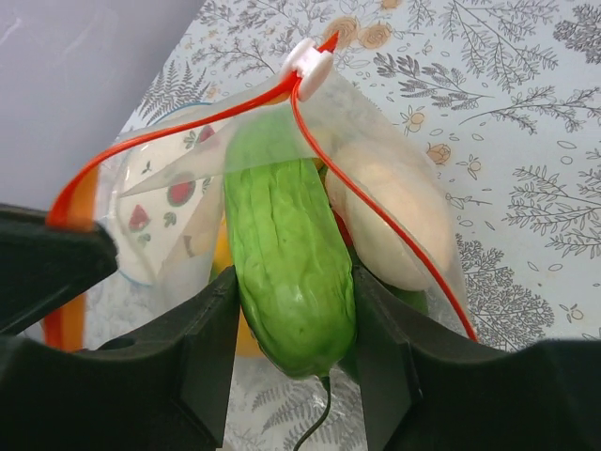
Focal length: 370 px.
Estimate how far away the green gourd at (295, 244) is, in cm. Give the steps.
True span ~ 3.9 cm
Endpoints: (233, 257), (340, 236)
Span in the image = sqrt((340 - 233)**2 + (257 - 236)**2) = 109 px
Depth = focal length * true span / span in the image = 370 * 3.9 / 109 = 13.2 cm
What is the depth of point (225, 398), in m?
0.11
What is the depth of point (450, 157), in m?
0.28
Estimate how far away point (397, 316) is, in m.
0.10
